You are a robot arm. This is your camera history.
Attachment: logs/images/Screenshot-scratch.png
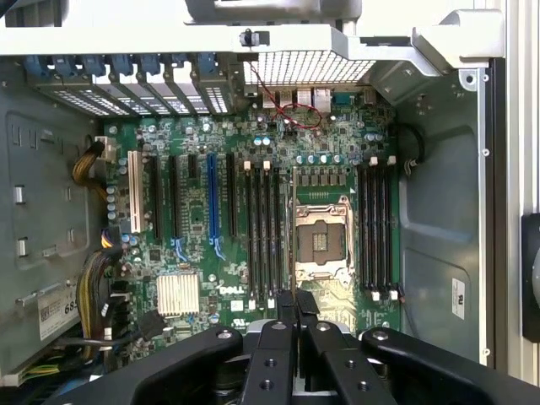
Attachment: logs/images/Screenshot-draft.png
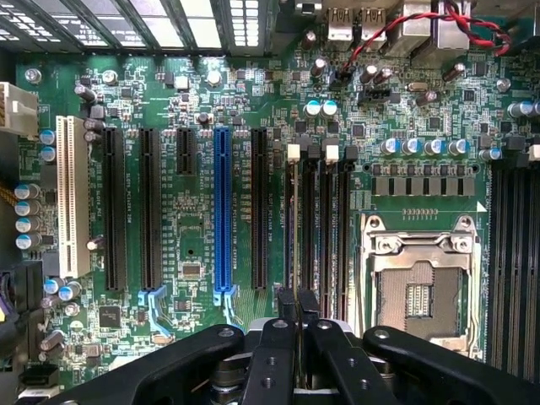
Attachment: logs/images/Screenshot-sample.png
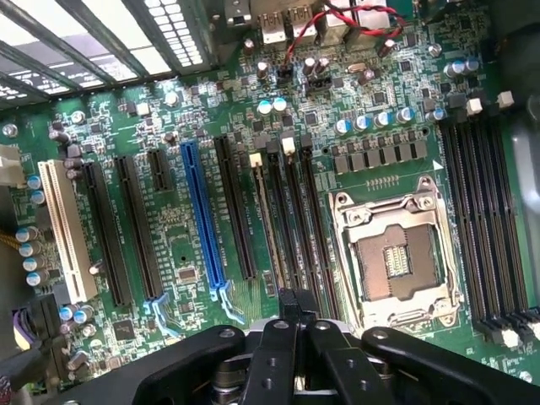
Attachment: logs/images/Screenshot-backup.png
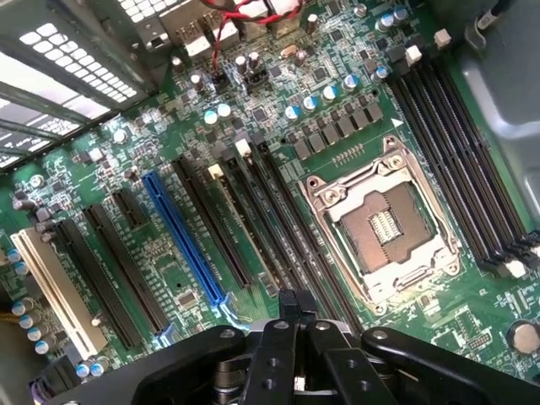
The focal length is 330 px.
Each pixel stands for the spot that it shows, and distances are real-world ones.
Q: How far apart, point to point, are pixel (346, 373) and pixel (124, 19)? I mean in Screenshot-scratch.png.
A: 0.425 meters
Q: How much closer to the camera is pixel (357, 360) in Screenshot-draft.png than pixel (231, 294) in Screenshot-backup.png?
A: 0.127 meters
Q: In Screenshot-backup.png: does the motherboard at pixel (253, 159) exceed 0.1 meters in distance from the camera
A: yes
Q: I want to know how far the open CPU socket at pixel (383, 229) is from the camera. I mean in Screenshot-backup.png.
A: 0.215 meters
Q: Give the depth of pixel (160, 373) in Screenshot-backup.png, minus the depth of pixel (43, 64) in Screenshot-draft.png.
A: -0.101 meters
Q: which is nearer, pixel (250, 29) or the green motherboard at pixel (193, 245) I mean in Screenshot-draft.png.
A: pixel (250, 29)
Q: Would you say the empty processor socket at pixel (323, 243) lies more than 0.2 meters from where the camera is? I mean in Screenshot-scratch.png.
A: yes
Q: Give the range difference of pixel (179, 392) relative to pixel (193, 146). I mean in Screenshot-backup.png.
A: -0.121 meters
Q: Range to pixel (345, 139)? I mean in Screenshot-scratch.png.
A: 0.369 meters
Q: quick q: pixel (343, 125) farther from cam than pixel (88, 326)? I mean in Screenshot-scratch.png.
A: yes
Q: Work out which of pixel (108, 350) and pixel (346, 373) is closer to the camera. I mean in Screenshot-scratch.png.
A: pixel (346, 373)
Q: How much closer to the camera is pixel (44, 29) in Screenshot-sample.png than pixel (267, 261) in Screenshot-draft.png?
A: 0.060 meters
